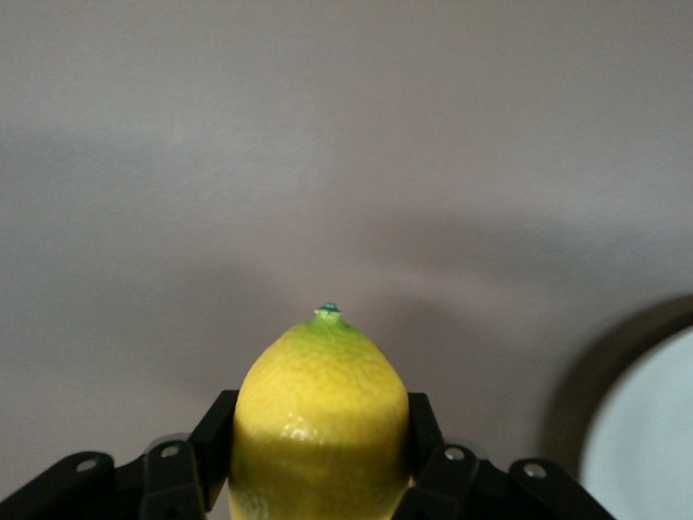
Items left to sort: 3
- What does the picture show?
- A black gripper holds a yellow lemon with a greenish tip above a plain greyish surface, with part of a pale round object at the right.
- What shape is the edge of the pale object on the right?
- Curved, like part of a circle.
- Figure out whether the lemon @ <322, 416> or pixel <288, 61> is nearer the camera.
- The lemon @ <322, 416> is the nearer one.
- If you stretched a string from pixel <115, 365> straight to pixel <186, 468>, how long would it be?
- My estimate is 7.3 in.
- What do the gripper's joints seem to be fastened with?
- They seem to be fastened with metal screws or pins.
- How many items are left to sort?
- There are 3 items left to sort.
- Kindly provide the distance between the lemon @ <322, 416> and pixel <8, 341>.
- ~9.6 in
